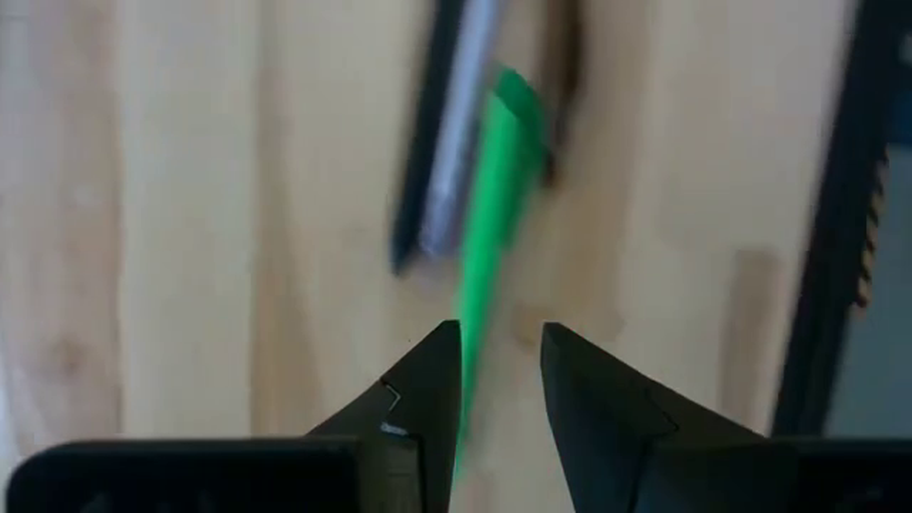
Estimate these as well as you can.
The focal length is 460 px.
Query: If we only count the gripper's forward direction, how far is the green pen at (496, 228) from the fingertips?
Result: Looks like 1.8 in.
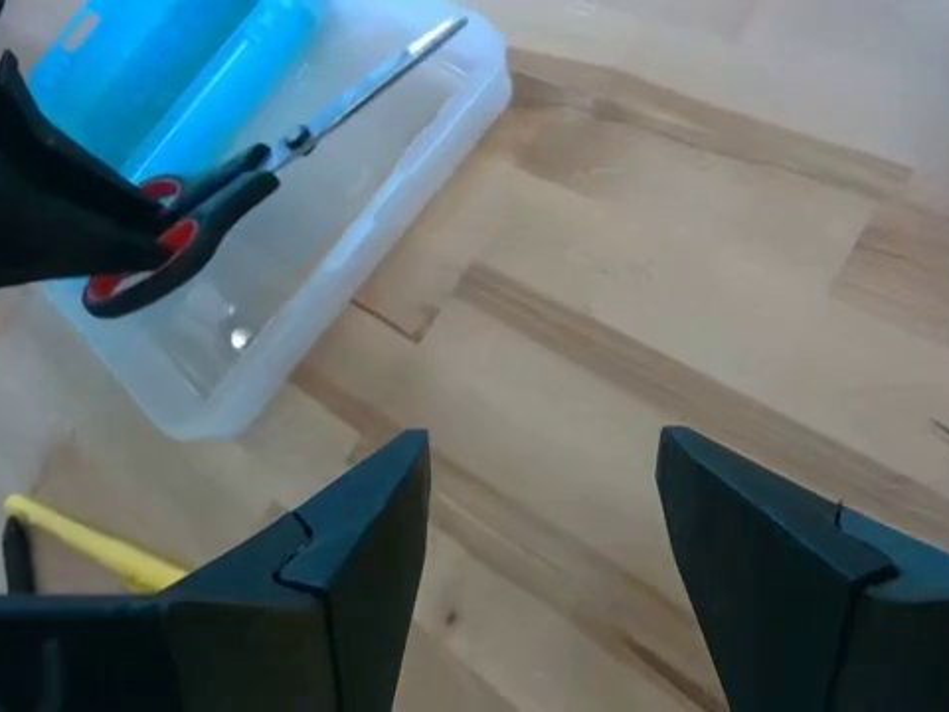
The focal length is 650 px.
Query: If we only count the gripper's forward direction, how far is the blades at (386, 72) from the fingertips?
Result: Looks like 9.2 in.
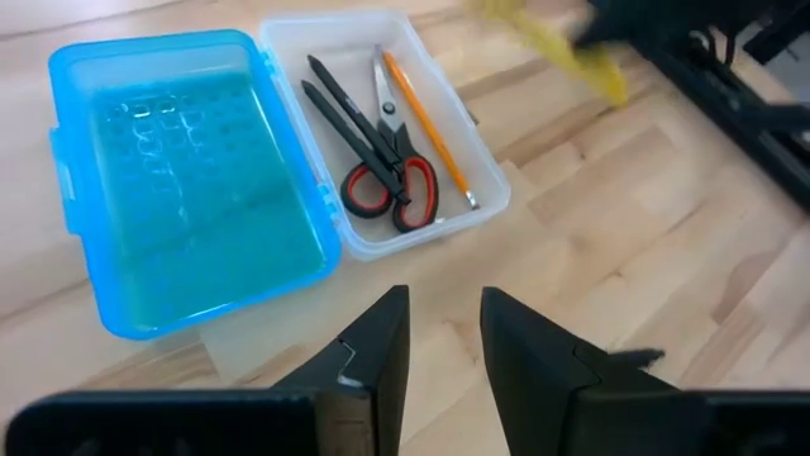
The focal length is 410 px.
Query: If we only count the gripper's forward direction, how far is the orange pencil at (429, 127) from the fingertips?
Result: Looks like 10.5 in.
